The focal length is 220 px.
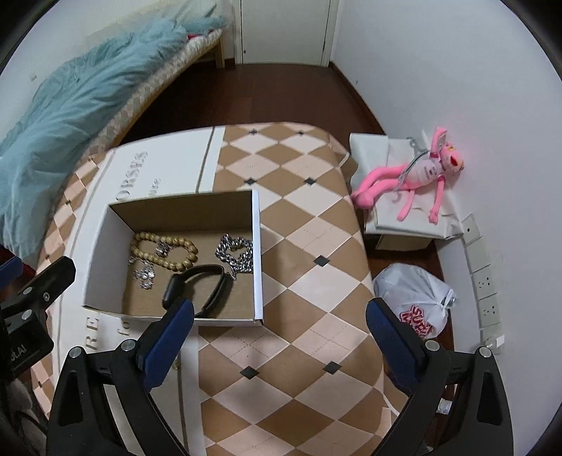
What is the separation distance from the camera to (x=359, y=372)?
182 millimetres

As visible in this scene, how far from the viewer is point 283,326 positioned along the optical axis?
0.691ft

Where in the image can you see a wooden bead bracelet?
(164, 251)

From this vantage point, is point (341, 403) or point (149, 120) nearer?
point (341, 403)

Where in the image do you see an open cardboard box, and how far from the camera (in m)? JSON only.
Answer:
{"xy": [105, 259], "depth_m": 0.182}

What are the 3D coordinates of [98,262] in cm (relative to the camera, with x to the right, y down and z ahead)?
(-19.0, 2.6, 16.9)

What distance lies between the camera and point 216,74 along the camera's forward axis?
1.468 m

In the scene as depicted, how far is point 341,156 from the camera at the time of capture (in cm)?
41.1

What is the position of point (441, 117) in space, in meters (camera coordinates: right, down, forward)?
(0.589, -0.440, 0.526)

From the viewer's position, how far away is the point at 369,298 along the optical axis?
8.79 inches

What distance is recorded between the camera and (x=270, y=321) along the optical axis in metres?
0.213

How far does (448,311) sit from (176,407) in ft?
2.676

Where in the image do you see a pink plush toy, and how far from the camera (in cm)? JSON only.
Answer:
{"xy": [418, 175], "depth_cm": 58.6}

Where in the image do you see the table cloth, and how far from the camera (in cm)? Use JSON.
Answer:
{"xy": [302, 246], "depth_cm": 25.3}

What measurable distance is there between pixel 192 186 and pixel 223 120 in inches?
40.18

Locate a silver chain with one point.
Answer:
[237, 252]

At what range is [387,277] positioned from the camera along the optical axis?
0.616 metres

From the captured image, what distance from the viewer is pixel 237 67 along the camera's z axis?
156.7cm

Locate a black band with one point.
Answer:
(196, 284)

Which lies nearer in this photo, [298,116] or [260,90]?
[298,116]

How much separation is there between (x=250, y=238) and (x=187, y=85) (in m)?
1.869

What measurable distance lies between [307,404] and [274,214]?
22.5cm

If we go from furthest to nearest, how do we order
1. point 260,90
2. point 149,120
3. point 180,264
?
point 260,90, point 149,120, point 180,264
